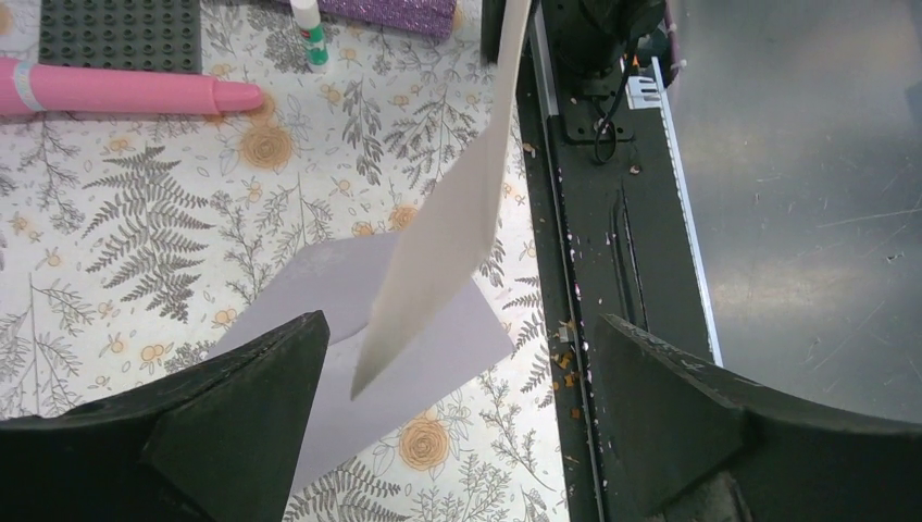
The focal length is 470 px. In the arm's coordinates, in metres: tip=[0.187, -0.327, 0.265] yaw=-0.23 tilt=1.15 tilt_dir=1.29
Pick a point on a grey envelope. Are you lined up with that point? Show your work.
Grey envelope: pixel (331, 280)
Going straight down, the gripper lands at: (423, 369)
Error right in the image ~ -0.080 m
Error up in the image ~ 0.072 m
Image right, in the arm's axes = (cos(yaw), sin(yaw)) = (cos(-0.23), sin(-0.23)) = (0.974, -0.228)
Image up, in the arm's axes = (-sin(yaw), cos(yaw)) = (0.228, 0.974)
Move = error right * image right + error up * image up = -0.080 * (0.974, -0.228) + 0.072 * (0.228, 0.974) = (-0.062, 0.088) m
Target = tip + move = (0.187, -0.327) + (-0.062, 0.088) = (0.125, -0.239) m
Distance to move = sqrt((-0.062)**2 + 0.088**2) = 0.108 m
Lined up (within 0.02 m)? 0.108 >= 0.02, so no
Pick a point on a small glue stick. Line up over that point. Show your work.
Small glue stick: pixel (318, 40)
Going straight down, the gripper lands at: (423, 369)
Error right in the image ~ -0.101 m
Error up in the image ~ 0.271 m
Image right, in the arm's axes = (cos(yaw), sin(yaw)) = (cos(-0.23), sin(-0.23)) = (0.974, -0.228)
Image up, in the arm's axes = (-sin(yaw), cos(yaw)) = (0.228, 0.974)
Move = error right * image right + error up * image up = -0.101 * (0.974, -0.228) + 0.271 * (0.228, 0.974) = (-0.037, 0.287) m
Target = tip + move = (0.187, -0.327) + (-0.037, 0.287) = (0.150, -0.040) m
Distance to move = sqrt((-0.037)**2 + 0.287**2) = 0.289 m
Lined up before moving (within 0.02 m)? 0.289 >= 0.02, so no
